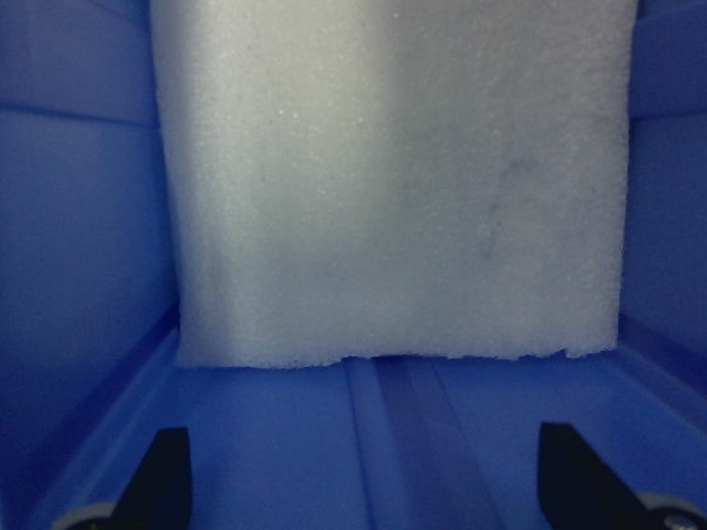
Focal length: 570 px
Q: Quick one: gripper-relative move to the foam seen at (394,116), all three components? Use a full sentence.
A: From the current fingertip position, the foam seen at (394,116) is reached by moving 1.5 centimeters to the right, 9.4 centimeters up and 5.4 centimeters forward.
